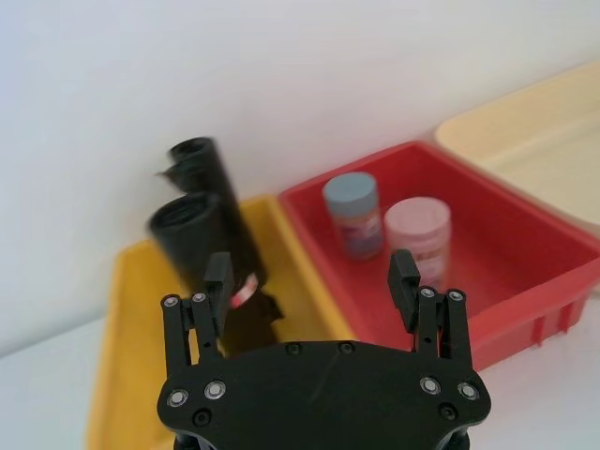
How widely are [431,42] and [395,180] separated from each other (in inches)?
6.13

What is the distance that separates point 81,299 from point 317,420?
16.12 inches

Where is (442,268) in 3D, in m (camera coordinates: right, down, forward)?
(0.121, 0.036, 0.313)

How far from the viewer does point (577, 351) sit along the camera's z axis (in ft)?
0.913

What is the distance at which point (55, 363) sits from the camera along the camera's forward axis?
0.385 meters

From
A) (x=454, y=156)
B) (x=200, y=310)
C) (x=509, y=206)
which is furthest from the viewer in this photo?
(x=454, y=156)

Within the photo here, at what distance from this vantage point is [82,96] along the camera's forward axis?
303 millimetres

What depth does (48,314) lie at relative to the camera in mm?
407

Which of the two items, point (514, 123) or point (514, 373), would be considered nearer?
point (514, 373)

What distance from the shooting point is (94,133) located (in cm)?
32.0

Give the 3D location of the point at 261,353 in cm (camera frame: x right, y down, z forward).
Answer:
(-1.2, 3.9, 11.3)

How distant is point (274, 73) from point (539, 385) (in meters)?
0.342

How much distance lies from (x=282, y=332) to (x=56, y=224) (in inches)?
9.65

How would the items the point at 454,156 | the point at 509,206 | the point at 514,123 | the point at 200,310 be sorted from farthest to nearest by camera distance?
the point at 514,123, the point at 454,156, the point at 509,206, the point at 200,310

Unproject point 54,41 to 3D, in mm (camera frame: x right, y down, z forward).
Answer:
(-188, -142, 281)

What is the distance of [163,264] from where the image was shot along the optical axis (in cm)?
41.2

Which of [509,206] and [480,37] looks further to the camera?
[480,37]

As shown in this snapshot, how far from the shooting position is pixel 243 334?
27.6 cm

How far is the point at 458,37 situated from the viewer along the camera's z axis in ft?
1.358

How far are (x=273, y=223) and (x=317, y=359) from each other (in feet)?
0.923

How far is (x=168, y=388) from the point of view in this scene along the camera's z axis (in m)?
0.104

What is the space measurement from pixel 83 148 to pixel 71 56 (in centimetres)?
7.5

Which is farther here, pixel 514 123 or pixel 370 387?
pixel 514 123
